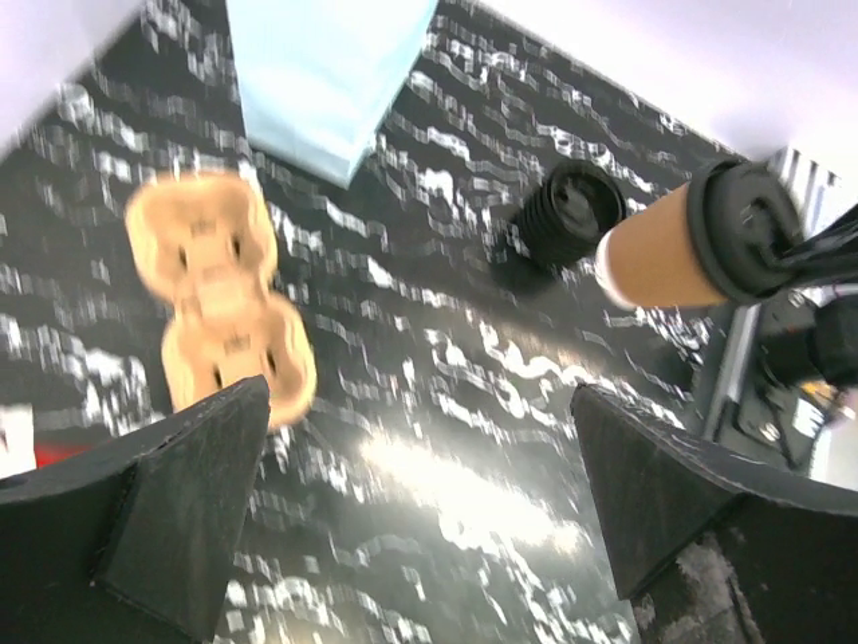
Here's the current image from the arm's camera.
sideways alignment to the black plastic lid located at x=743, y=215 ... right by 171 mm
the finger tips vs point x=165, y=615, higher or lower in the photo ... higher
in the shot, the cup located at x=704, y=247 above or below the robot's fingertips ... above
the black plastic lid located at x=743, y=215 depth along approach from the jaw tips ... 149 mm
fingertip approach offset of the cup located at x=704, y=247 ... 132 mm
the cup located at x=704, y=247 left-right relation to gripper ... right
